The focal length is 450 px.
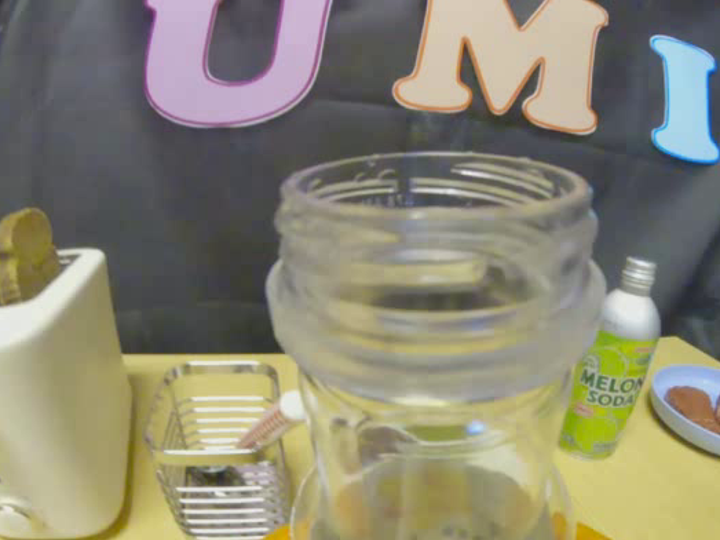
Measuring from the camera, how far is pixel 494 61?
1.914 ft

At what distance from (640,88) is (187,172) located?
2.427 feet

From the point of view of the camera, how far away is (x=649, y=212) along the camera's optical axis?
0.672 metres

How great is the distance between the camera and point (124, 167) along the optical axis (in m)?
0.545

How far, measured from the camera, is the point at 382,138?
0.590 metres

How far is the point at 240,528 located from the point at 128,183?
0.520 m

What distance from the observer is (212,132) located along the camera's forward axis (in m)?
0.558

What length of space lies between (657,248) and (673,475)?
54.4 centimetres

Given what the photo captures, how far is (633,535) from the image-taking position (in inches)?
8.57

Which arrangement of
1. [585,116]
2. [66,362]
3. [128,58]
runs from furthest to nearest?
[585,116]
[128,58]
[66,362]

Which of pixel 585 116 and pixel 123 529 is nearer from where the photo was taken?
pixel 123 529

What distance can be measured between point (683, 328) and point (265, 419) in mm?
869

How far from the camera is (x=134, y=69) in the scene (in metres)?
0.514

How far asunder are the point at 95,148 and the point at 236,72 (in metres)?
0.221

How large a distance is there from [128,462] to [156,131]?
1.530 feet

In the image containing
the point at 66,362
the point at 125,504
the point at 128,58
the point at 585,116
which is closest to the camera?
the point at 66,362

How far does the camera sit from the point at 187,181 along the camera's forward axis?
1.861ft

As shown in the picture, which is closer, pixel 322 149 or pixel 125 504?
pixel 125 504

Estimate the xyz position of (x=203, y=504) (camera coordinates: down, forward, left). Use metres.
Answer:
(0.138, 0.202, 0.091)

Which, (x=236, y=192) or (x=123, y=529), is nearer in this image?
(x=123, y=529)

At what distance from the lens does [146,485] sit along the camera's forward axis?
262 millimetres

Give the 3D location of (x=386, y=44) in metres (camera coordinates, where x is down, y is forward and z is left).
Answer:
(-0.364, 0.560, -0.020)

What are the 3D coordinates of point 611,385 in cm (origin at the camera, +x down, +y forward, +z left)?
(9.5, 28.9, -18.7)
